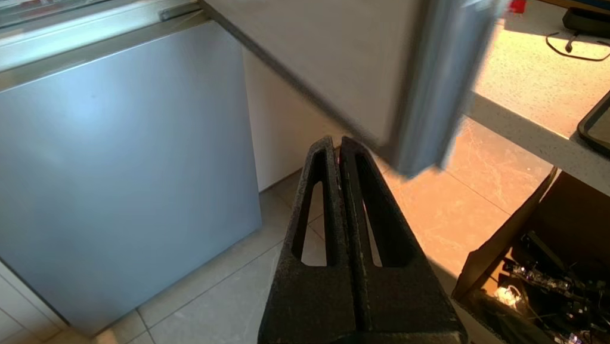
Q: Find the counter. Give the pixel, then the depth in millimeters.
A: (525, 94), 511 mm
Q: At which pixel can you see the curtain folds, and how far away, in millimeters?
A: Not in frame
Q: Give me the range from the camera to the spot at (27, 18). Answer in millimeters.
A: 662
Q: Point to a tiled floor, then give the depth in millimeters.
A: (207, 316), 1154 mm
